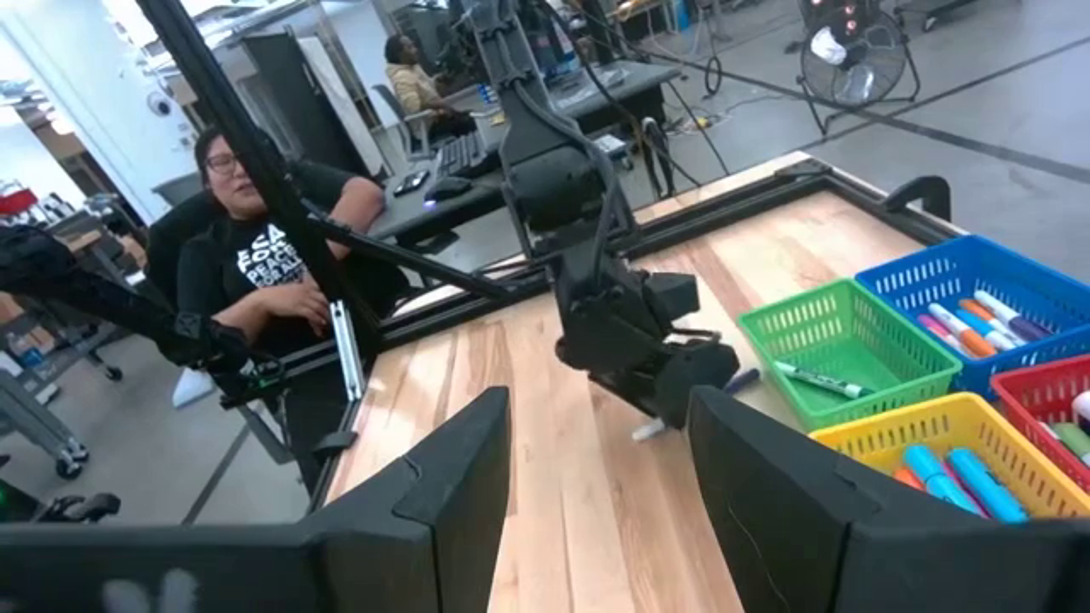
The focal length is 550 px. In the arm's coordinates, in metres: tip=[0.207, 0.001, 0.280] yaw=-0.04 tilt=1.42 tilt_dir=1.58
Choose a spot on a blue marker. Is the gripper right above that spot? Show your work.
Blue marker: at (993, 494)
Going straight down, the gripper lands: below the picture
Error right in the picture ≈ 0.188 m
Error up in the picture ≈ 0.147 m
Picture right, in the arm's axes = (cos(yaw), sin(yaw)) = (cos(-0.04), sin(-0.04)) = (0.999, -0.040)
Picture up, in the arm's axes = (-sin(yaw), cos(yaw)) = (0.040, 0.999)
Move = error right × picture right + error up × picture up = 0.188 × (0.999, -0.040) + 0.147 × (0.040, 0.999) = (0.194, 0.139) m
Goal = tip + move = (0.207, 0.001) + (0.194, 0.139) = (0.401, 0.140) m
Distance to move = √(0.194² + 0.139²) = 0.239 m
Lined up (within 0.02 m)? 0.239 ≥ 0.02, so no
